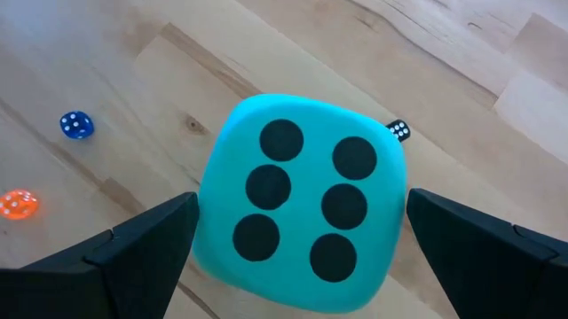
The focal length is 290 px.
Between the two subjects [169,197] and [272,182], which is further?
[169,197]

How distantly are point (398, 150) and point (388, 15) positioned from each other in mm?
149

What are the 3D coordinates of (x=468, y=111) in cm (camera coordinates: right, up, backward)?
(12.9, 3.3, -19.8)

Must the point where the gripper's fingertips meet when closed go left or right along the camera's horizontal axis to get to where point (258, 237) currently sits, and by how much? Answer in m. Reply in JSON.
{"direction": "left", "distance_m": 0.019}

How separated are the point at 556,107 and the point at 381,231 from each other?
192 millimetres

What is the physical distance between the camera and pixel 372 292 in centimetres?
10.2

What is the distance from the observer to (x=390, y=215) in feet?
0.343

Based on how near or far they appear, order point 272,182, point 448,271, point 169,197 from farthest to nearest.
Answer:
point 169,197
point 272,182
point 448,271

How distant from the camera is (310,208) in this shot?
105 millimetres

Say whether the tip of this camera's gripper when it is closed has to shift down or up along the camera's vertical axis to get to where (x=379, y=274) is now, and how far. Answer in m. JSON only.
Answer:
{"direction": "down", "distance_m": 0.023}

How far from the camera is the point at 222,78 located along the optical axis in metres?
0.204

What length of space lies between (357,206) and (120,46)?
0.673ft

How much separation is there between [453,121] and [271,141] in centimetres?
15.1

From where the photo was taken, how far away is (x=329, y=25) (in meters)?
0.211

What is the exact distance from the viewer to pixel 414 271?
0.179 metres

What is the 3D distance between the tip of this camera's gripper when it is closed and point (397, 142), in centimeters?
4.2

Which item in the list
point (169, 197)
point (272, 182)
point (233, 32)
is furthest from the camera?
point (233, 32)

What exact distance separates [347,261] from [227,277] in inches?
1.72

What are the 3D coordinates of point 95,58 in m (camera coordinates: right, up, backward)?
(-0.136, 0.072, -0.207)

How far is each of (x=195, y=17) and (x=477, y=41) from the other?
20.8cm

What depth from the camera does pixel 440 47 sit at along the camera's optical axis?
0.207 metres

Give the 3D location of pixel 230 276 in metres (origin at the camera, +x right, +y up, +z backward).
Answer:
(-0.019, -0.043, -0.104)

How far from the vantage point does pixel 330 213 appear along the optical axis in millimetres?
105

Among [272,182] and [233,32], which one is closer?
[272,182]

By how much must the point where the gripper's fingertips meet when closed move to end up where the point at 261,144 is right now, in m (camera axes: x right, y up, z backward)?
(-0.019, 0.024, 0.000)

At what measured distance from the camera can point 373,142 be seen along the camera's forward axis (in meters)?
0.107

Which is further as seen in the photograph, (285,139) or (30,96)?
(30,96)
